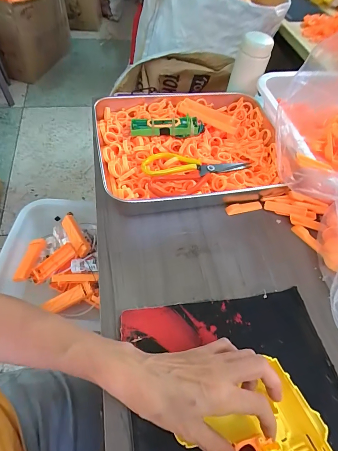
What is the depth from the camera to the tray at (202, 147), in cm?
47.6
